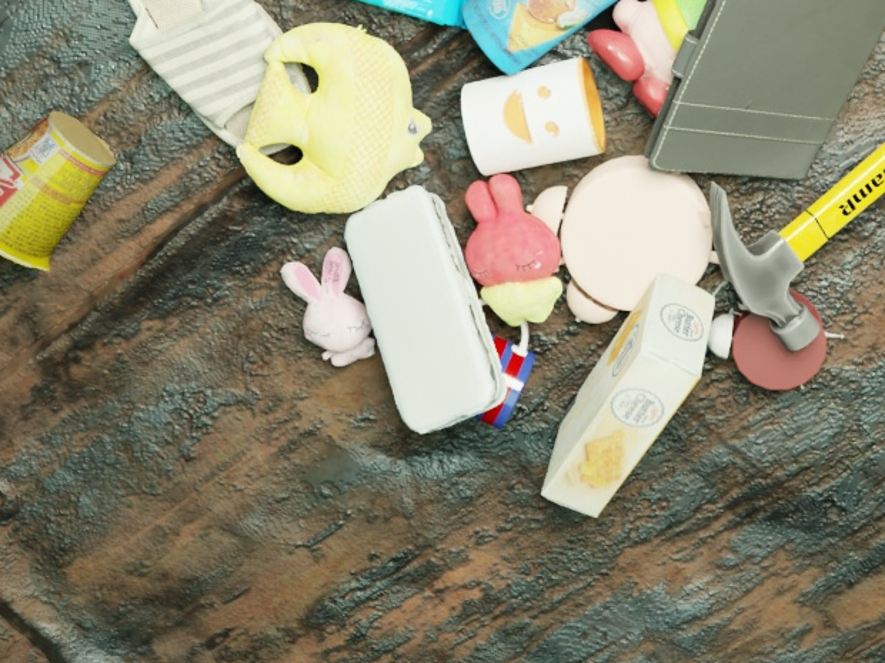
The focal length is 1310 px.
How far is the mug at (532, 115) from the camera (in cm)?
110.5
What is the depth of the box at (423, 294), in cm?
113.6
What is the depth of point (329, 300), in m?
1.161
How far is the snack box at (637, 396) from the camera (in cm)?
113.3
